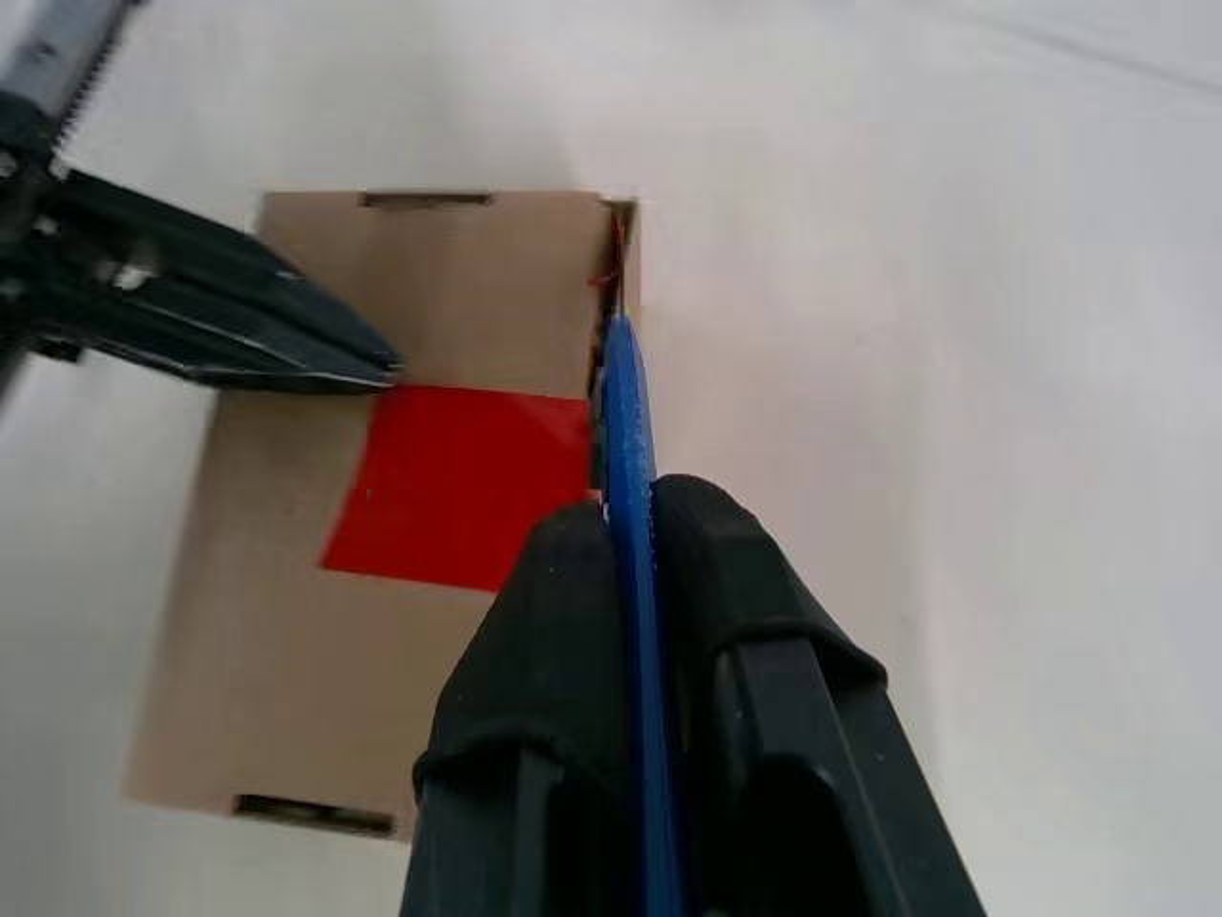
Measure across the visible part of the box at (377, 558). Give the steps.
Actual size: about 12.5 cm
Edges: (312, 826), (466, 195)
Size in pixels = sqrt((466 - 312)^2 + (826 - 195)^2) = 650 px
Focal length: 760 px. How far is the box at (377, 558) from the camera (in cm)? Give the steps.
Distance = focal length * actual size / size in pixels = 760 * 12.5 / 650 = 14.6 cm
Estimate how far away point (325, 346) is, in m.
0.142
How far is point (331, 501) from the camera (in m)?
0.145
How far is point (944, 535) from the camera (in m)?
0.211
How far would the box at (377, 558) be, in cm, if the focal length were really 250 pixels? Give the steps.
Distance = focal length * actual size / size in pixels = 250 * 12.5 / 650 = 4.8 cm
